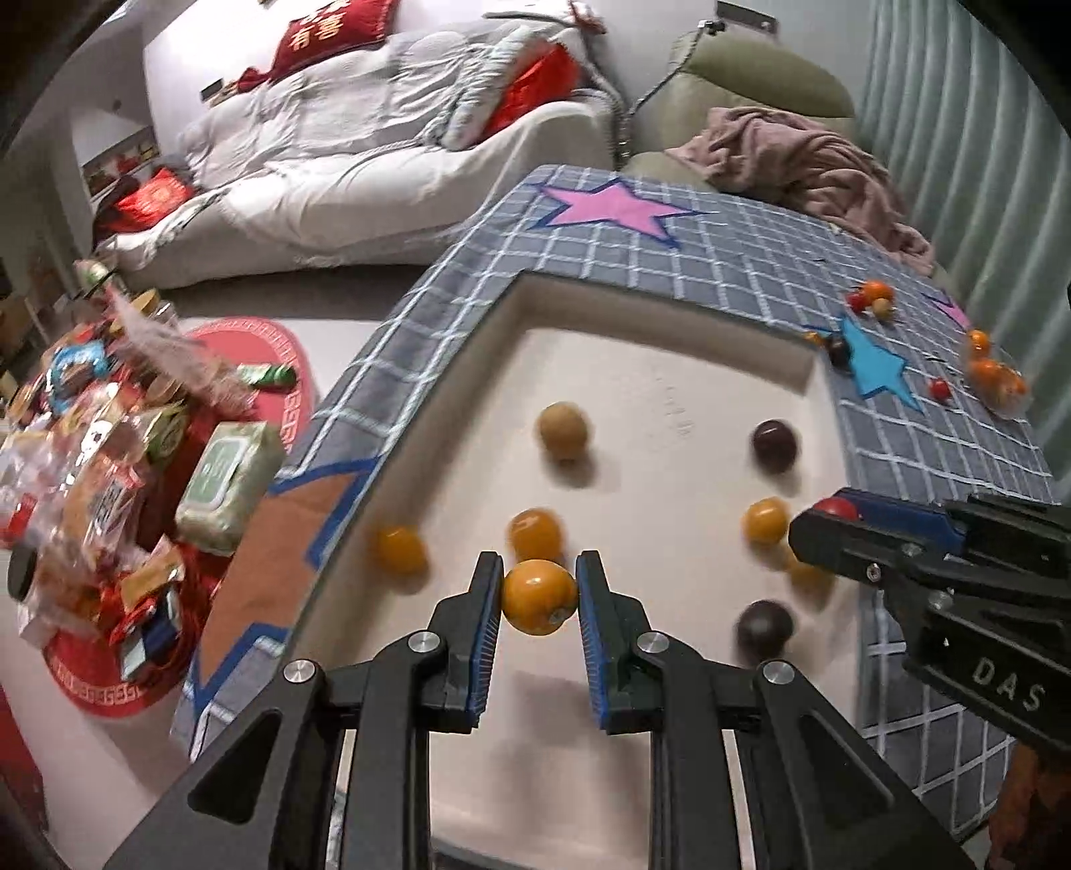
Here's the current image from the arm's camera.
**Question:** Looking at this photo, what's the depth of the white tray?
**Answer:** 235 millimeters

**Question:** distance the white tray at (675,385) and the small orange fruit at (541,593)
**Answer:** 170 millimeters

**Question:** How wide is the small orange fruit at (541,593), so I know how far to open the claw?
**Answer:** 21 millimeters

